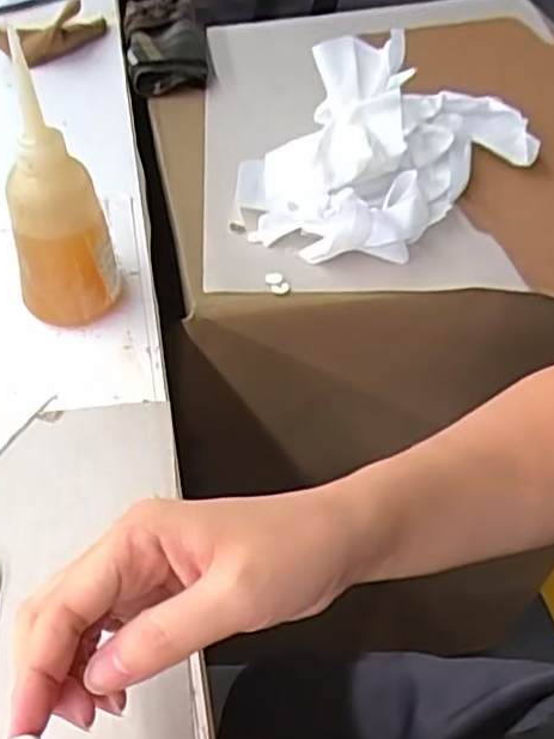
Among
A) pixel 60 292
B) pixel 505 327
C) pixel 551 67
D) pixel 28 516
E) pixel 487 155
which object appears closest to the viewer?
pixel 28 516

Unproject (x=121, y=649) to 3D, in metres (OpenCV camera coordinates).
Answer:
(-0.053, 0.095, 0.241)

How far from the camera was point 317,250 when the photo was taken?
57.0 centimetres

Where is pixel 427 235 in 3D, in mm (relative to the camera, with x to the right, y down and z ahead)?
(112, -98, 596)

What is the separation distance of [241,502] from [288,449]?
14.74 inches

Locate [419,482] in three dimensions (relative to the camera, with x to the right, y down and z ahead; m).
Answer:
(0.062, 0.050, 0.330)

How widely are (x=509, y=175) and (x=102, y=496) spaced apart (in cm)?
44.1

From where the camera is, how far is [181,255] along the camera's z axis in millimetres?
556

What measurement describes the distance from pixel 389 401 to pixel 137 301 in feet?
0.810

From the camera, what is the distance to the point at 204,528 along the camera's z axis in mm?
261

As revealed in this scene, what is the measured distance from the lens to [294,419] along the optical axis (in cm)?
63.4

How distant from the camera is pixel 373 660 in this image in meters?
0.560

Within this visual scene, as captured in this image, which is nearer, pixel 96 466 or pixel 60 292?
pixel 96 466

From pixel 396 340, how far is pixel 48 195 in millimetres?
289

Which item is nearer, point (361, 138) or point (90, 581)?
point (90, 581)

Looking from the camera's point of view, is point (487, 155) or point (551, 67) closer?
point (487, 155)

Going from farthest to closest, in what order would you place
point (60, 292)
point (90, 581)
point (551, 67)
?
point (551, 67) > point (60, 292) > point (90, 581)

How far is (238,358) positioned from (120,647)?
1.148ft

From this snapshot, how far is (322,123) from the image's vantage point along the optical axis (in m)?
0.660

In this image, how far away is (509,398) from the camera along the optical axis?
16.14 inches

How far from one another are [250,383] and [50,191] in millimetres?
226

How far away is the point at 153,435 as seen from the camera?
1.413 ft

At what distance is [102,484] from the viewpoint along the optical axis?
0.404m
